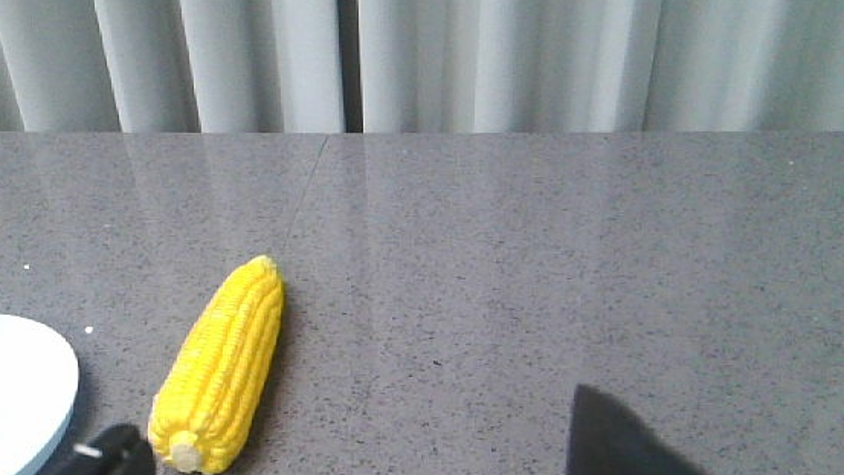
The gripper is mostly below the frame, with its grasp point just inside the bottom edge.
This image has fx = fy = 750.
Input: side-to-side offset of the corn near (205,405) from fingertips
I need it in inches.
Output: 3.0 in to the left, more or less.
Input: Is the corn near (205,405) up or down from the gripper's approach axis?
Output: Move the gripper down.
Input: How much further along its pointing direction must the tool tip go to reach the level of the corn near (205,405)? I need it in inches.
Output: Roughly 8.8 in ahead of the tips.
